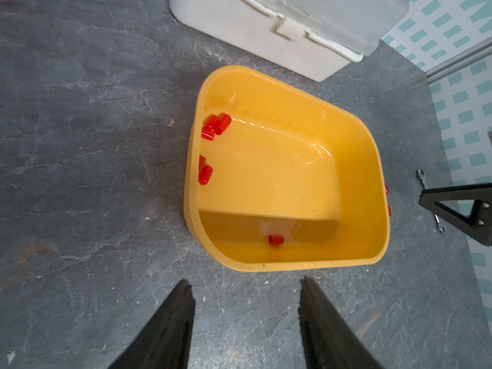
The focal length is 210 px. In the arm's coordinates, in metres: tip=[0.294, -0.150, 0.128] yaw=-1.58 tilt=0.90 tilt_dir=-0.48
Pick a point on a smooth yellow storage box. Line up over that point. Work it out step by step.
Smooth yellow storage box: at (296, 183)
Spot straight below the gripper: (178, 269)
Error right in the image ≈ 0.141 m
Error up in the image ≈ 0.090 m
Image right, in the arm's axes = (cos(yaw), sin(yaw)) = (cos(-1.58), sin(-1.58)) = (-0.009, -1.000)
Image up, in the arm's axes = (-sin(yaw), cos(yaw)) = (1.000, -0.009)
Move = error right · image right + error up · image up = 0.141 · (-0.009, -1.000) + 0.090 · (1.000, -0.009) = (0.089, -0.142) m
Target = tip + move = (0.294, -0.150) + (0.089, -0.142) = (0.383, -0.292) m
Length of the move = √(0.089² + (-0.142)²) = 0.168 m
Lined up already (within 0.02 m)? 0.168 ≥ 0.02, so no
